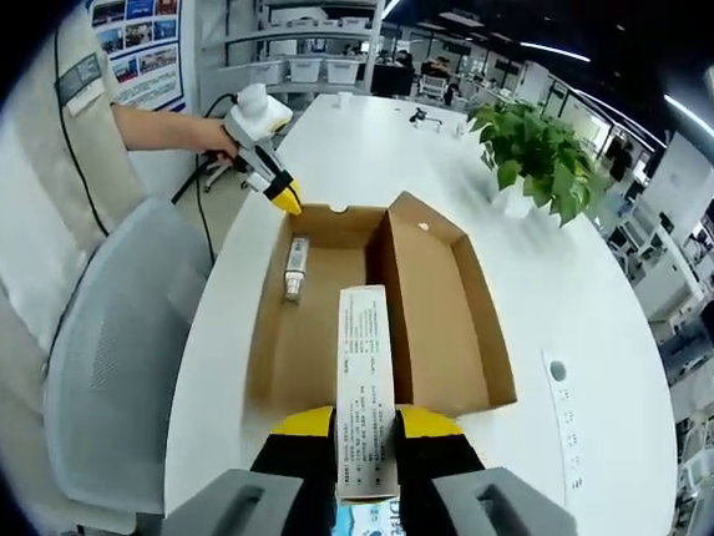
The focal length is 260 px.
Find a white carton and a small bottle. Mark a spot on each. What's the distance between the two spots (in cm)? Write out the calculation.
White carton: pixel (364, 377), depth ≈ 11.2 cm
Small bottle: pixel (298, 252), depth ≈ 39.3 cm
Difference in the image plane ≈ 14.6 cm
Depth difference = 39.3 - 11.2 = 28.1 cm
Straight-line distance = √(difference in the image plane² + depth difference²) = √(14.6² + 28.1²) = 31.7 cm
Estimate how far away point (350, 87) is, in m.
1.64
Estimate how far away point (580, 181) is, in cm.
41.8
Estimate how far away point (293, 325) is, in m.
0.35
